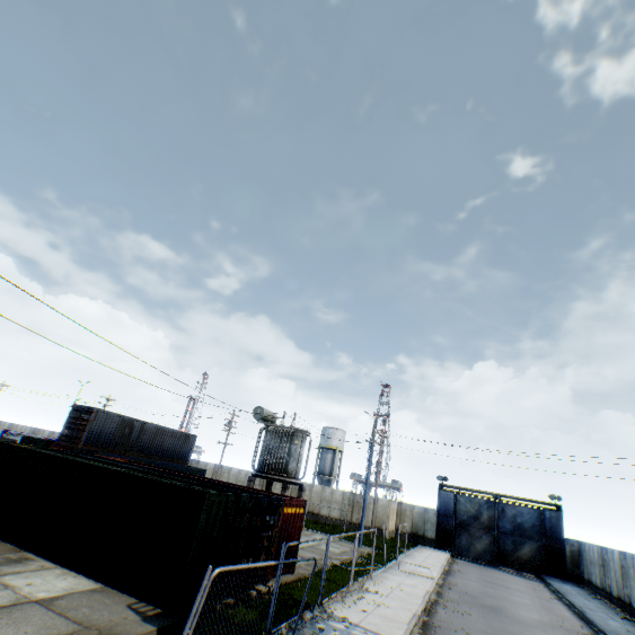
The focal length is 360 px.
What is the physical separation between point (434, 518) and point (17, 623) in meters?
37.3

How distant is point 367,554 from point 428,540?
15033mm

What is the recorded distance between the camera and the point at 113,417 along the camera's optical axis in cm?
2870

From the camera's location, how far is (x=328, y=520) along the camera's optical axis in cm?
3681

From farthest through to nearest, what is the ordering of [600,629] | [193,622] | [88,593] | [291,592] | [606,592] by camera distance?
[606,592] > [600,629] > [291,592] > [88,593] > [193,622]

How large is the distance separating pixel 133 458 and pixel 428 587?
22.2 metres

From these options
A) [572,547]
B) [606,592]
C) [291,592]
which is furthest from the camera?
[572,547]

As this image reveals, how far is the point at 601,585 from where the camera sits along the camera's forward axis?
25.3 meters

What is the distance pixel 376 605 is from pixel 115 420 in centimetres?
2434

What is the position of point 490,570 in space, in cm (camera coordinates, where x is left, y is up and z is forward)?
(-1443, -2139, 2919)

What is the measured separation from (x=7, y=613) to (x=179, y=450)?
2894 cm

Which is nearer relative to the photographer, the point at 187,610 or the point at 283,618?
the point at 187,610

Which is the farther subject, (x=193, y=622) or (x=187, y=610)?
(x=187, y=610)

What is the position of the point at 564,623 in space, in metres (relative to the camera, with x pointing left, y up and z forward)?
(-12.08, -15.10, 16.94)

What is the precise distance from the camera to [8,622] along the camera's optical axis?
7.39 m

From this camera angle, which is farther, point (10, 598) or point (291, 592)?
point (291, 592)

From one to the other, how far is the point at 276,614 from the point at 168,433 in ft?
87.0

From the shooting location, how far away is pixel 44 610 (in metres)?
8.14

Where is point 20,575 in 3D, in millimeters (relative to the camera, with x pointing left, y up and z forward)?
(8285, -7299, 9796)

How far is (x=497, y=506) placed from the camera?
35.0 metres

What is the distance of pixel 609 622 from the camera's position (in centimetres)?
1808

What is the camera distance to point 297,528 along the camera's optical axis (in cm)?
1593

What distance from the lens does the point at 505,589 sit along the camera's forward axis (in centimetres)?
2242
